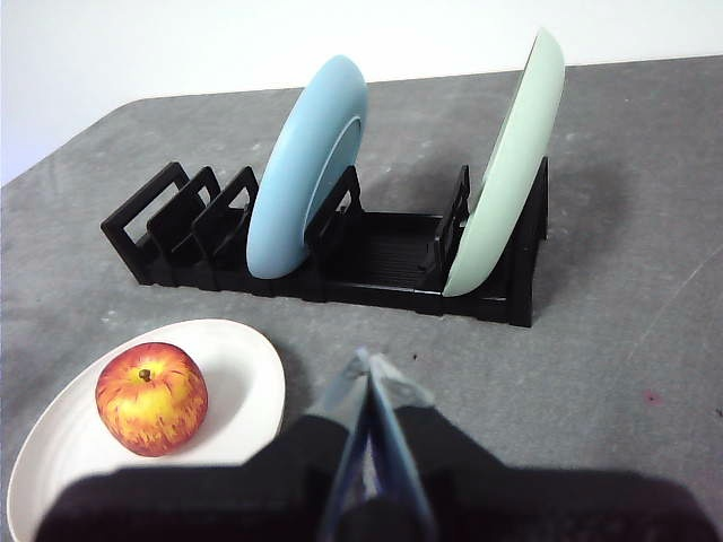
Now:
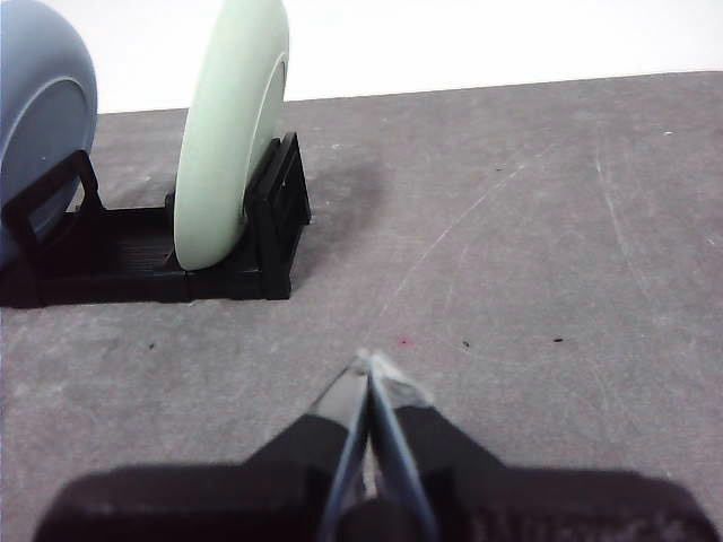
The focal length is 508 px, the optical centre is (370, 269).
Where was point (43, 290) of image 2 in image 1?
[326, 290]
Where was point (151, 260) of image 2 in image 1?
[404, 266]
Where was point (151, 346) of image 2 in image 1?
[414, 356]
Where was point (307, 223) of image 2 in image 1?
[544, 238]
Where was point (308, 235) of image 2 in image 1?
[546, 253]
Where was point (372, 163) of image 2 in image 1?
[613, 162]
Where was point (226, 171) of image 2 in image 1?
[502, 238]
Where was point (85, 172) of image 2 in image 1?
[353, 183]
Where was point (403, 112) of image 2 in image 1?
[650, 89]
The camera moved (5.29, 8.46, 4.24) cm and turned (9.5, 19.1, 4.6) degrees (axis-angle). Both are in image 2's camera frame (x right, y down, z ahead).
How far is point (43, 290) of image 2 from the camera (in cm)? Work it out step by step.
In image 1: (326, 290)
Lens distortion: small
With the camera's turn undone = (326, 290) rotated by (-9.5, -19.1, -4.6) degrees = (146, 394)
Disparity in y = 394 - 290 = 104 px
Pixels from centre = 394 - 269 = 125 px
Depth = (focal length * move down - pixels from centre * move ahead) / disparity = (508 * 8.46 - 125 * 4.24) / 104 = (4297.68 - 530) / 104 = 3767.68 / 104 = 36.2 cm
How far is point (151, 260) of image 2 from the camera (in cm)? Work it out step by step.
In image 1: (404, 266)
Lens distortion: small
With the camera's turn undone = (404, 266) rotated by (-9.5, -19.1, -4.6) degrees = (234, 357)
Disparity in y = 357 - 260 = 97 px
Pixels from centre = 357 - 269 = 88 px
Depth = (focal length * move down - pixels from centre * move ahead) / disparity = (508 * 8.46 - 88 * 4.24) / 97 = (4297.68 - 373.12) / 97 = 3924.56 / 97 = 40.5 cm
